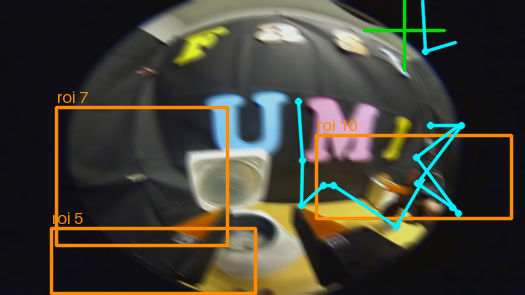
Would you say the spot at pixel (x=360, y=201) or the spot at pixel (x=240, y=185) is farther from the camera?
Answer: spot at pixel (x=360, y=201)
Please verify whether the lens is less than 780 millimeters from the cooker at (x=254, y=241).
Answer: yes
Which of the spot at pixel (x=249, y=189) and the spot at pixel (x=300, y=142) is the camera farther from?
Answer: spot at pixel (x=300, y=142)
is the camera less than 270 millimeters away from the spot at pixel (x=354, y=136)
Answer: no
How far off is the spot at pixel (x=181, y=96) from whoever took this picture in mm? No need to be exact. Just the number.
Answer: 515
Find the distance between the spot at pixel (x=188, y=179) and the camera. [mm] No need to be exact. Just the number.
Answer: 689
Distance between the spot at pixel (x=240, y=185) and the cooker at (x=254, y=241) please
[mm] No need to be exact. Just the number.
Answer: 250
